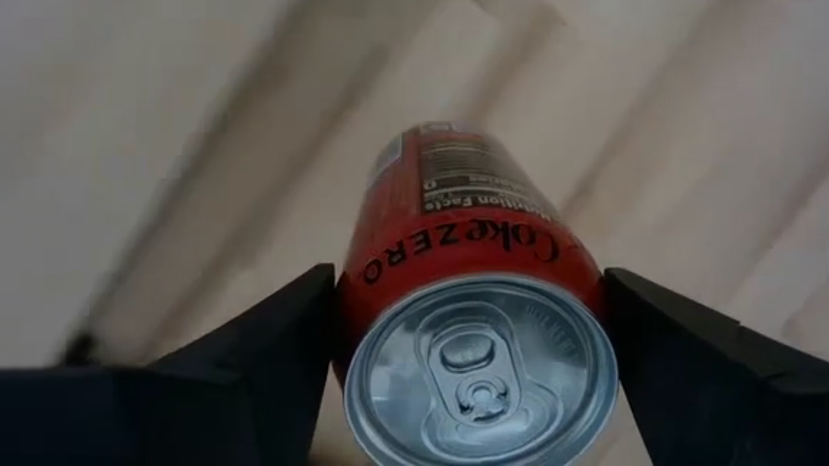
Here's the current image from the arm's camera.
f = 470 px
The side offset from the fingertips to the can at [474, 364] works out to 0.3 centimetres left.
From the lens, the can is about 8.6 centimetres away.
